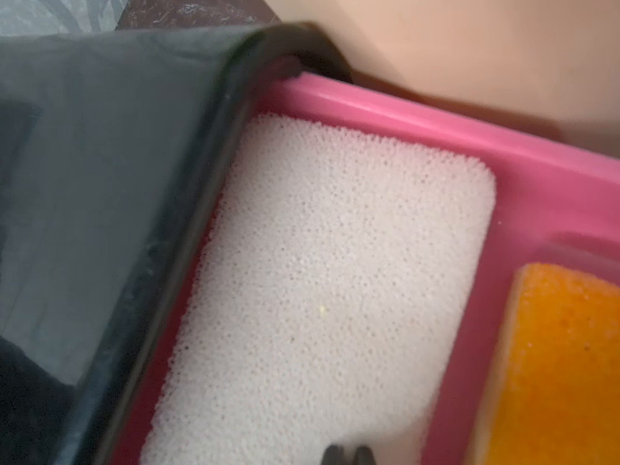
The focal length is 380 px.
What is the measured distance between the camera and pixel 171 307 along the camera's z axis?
0.284 ft

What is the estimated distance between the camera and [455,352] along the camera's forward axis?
0.106 m

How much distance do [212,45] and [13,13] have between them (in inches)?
23.83

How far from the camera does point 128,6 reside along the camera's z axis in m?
0.573

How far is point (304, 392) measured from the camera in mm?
94

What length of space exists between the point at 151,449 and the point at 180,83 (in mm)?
85

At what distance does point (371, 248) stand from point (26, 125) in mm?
121

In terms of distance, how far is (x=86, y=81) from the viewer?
125mm

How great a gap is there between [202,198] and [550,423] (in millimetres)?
96

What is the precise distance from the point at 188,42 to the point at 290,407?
0.296 feet

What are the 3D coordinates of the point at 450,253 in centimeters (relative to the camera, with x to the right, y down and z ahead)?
(3.7, 0.5, 9.7)

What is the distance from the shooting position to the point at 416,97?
109 mm

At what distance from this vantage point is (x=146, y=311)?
83mm

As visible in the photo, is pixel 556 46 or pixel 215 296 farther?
pixel 215 296

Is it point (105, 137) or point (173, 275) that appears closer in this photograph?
point (173, 275)

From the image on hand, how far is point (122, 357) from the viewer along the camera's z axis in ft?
0.268

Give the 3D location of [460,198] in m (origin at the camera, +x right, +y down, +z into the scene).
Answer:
(0.040, -0.008, 0.099)

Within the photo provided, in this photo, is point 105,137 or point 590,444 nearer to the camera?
point 590,444

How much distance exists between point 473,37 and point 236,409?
99mm

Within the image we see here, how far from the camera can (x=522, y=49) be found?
0.277 feet

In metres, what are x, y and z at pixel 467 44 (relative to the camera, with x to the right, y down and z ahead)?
(0.037, -0.040, 0.086)
